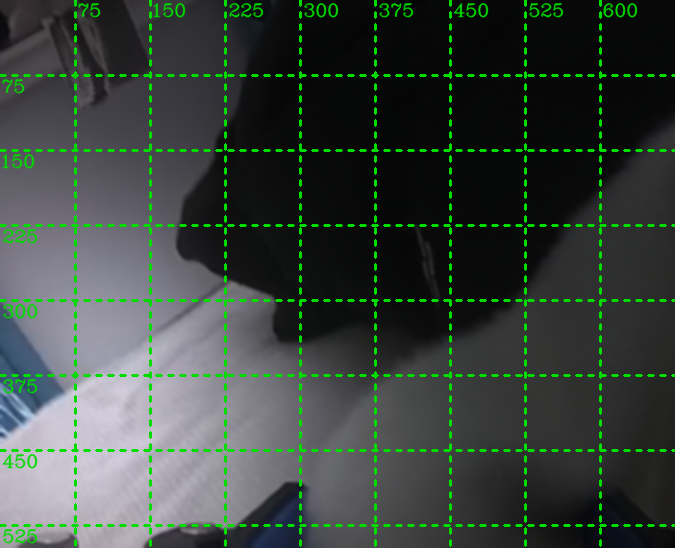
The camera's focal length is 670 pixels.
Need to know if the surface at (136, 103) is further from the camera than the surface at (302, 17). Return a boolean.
True
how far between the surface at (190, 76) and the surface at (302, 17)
164.9 centimeters.
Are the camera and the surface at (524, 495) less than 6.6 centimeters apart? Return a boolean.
False
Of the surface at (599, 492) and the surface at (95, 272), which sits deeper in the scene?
The surface at (95, 272).
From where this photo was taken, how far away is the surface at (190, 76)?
181.5 centimeters.
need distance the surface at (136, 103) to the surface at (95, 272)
47.6 centimeters.
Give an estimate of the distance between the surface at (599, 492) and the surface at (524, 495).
1.5 centimeters.
